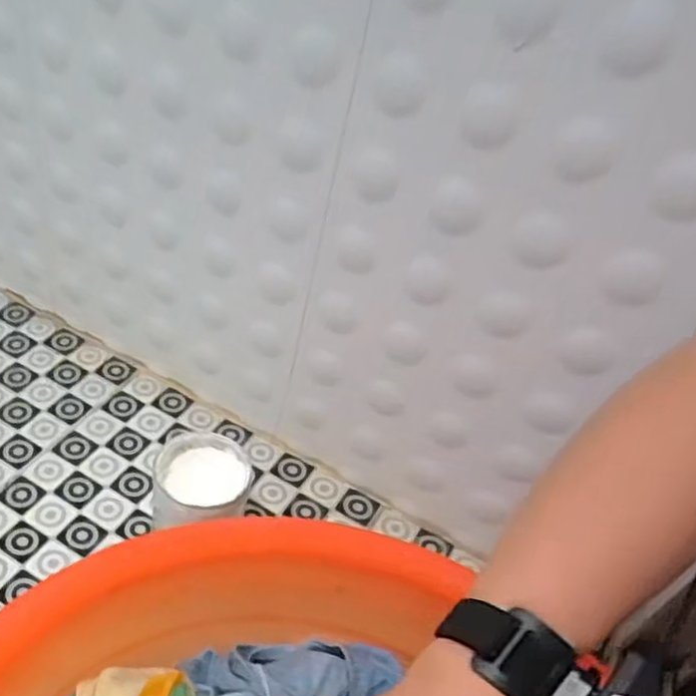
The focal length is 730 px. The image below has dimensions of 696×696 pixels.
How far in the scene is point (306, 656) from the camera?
1.551 feet

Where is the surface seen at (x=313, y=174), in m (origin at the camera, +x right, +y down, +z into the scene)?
(-0.030, -0.117, 0.547)

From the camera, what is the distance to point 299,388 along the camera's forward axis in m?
0.665

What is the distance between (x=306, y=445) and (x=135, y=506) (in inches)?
6.78

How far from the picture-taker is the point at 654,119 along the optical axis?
431mm

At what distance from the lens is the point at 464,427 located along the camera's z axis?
594 millimetres

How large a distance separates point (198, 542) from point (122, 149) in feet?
1.115

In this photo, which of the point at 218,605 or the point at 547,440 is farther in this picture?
the point at 547,440

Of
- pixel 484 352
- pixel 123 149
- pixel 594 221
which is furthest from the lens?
pixel 123 149

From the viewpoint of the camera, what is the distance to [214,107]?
0.555 meters

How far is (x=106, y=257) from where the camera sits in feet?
2.248

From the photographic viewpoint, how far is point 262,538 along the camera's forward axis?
468mm

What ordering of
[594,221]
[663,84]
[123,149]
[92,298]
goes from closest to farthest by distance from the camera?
[663,84]
[594,221]
[123,149]
[92,298]

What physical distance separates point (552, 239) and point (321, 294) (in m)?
0.182

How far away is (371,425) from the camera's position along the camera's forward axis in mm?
641

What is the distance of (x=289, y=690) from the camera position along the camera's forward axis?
0.438 m

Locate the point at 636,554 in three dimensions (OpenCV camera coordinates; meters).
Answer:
(0.121, 0.092, 0.330)

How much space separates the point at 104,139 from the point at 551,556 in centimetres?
48.3

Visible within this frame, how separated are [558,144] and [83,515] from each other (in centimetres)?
45.8

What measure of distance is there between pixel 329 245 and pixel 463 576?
259mm

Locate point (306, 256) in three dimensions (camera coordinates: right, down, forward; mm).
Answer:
(-37, -66, 587)

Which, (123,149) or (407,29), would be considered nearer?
(407,29)

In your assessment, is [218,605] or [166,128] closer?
[218,605]
